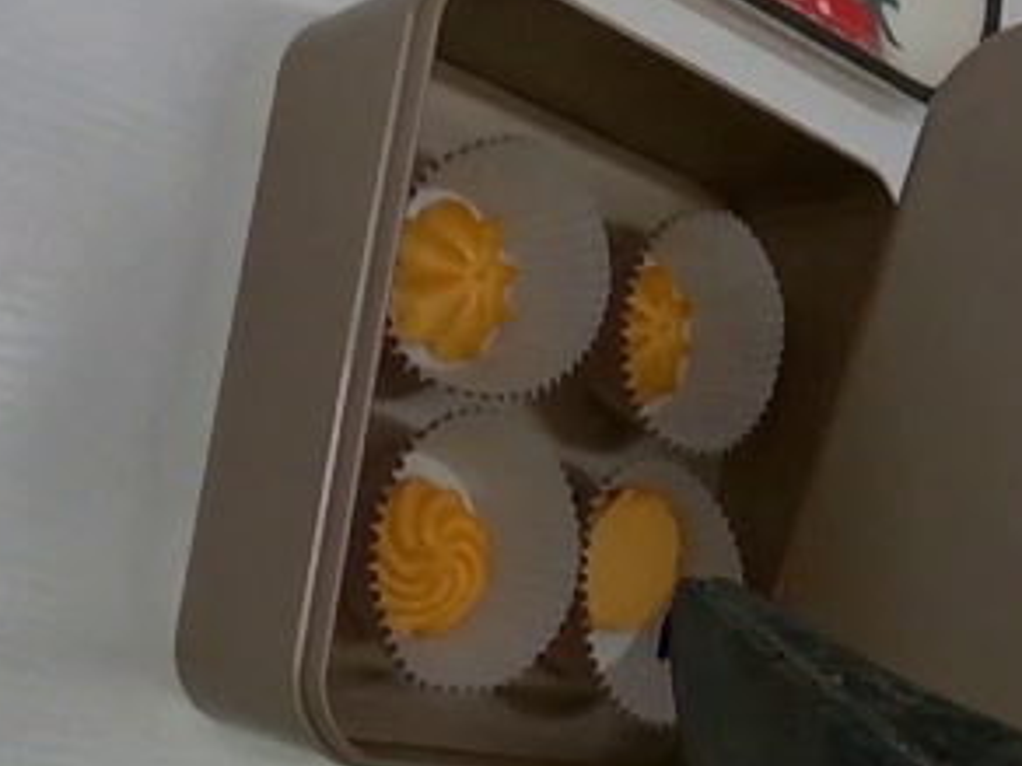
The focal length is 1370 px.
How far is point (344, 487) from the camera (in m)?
0.291
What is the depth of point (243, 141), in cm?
33.6
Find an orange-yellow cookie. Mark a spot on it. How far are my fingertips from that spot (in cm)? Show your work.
Where the fingertips would meet: pixel (291, 603), depth ≈ 14.9 cm
Orange-yellow cookie: pixel (449, 292), depth ≈ 36.1 cm
Forward = object depth - fingertip depth = 36.1 - 14.9 = 21.2 cm
Right of the fingertips ≈ 3.3 cm
Down from the fingertips ≈ -5.9 cm
Distance = √(forward² + right² + down²) = √(21.2² + 3.3² + (-5.9)²) = 22.3 cm
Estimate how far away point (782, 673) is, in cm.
11.2
